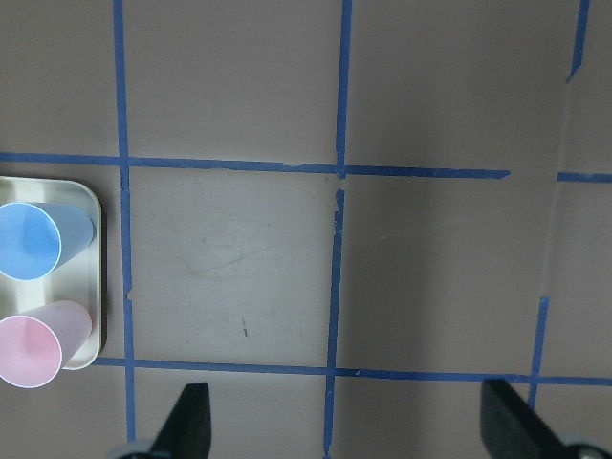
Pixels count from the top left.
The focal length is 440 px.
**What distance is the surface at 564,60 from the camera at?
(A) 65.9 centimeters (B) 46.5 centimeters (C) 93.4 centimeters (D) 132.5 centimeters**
(B) 46.5 centimeters

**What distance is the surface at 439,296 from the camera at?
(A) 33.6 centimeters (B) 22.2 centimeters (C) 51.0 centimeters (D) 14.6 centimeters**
(C) 51.0 centimeters

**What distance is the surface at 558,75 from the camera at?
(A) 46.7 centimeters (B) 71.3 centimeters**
(A) 46.7 centimeters

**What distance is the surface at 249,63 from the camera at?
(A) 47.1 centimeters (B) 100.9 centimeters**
(A) 47.1 centimeters

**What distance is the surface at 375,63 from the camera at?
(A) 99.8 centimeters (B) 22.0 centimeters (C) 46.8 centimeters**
(C) 46.8 centimeters

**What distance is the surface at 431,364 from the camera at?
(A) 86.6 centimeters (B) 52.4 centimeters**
(B) 52.4 centimeters

